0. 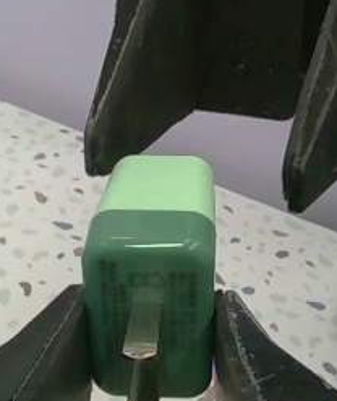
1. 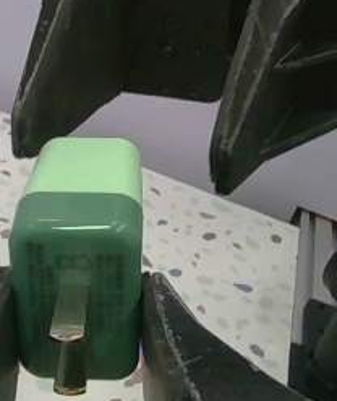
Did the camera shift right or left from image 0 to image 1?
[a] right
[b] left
a
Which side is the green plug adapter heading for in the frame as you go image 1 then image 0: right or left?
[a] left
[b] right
b
